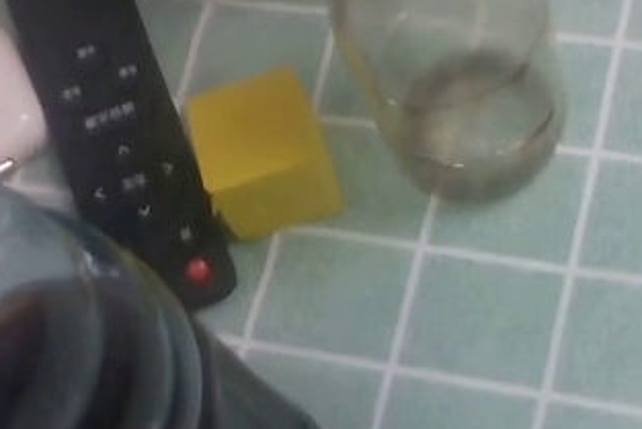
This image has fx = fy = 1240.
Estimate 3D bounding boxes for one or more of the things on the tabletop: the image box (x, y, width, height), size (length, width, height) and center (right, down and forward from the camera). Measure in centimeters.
- yellow cube: [187, 68, 156, 172], [3.9, 3.8, 3.6], [-1.4, -1.7, 40.4] cm

